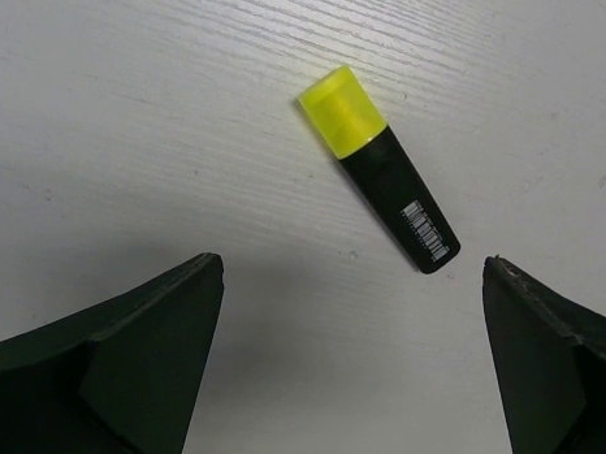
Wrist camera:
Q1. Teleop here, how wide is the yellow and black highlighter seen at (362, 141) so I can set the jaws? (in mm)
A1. 26 millimeters.

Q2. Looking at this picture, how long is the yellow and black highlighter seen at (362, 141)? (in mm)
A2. 103 millimeters.

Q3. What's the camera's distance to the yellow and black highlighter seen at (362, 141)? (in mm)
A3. 222 millimeters.

